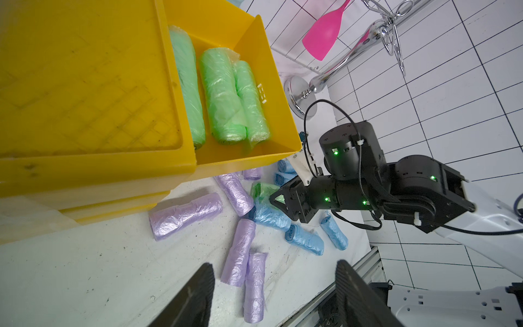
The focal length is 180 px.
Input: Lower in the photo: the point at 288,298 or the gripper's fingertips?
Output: the point at 288,298
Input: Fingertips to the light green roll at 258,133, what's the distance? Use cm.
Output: 16
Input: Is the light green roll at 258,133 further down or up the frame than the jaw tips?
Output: up
